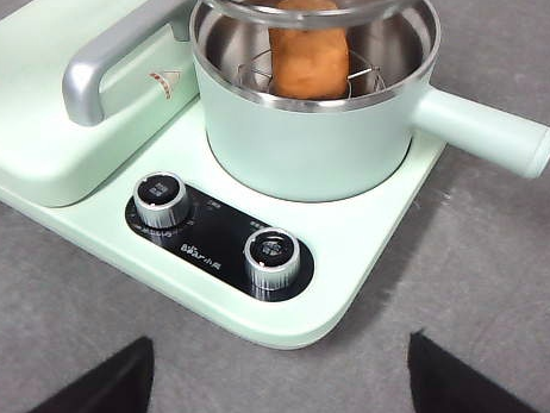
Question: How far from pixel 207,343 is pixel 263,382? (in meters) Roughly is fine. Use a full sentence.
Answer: distance from pixel 263,382 to pixel 207,343 is roughly 0.05 metres

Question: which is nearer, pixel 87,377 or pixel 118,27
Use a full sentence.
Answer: Comparing how far pixel 87,377 and pixel 118,27 are from the camera, the nearer is pixel 87,377.

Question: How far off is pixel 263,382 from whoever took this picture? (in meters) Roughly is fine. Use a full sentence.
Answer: Pixel 263,382 sits 0.34 metres from the camera.

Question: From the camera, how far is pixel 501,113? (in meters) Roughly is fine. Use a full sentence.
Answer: Pixel 501,113 sits 0.32 metres from the camera.

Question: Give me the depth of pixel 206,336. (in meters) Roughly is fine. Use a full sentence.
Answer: The estimated depth of pixel 206,336 from the camera is 0.36 metres.

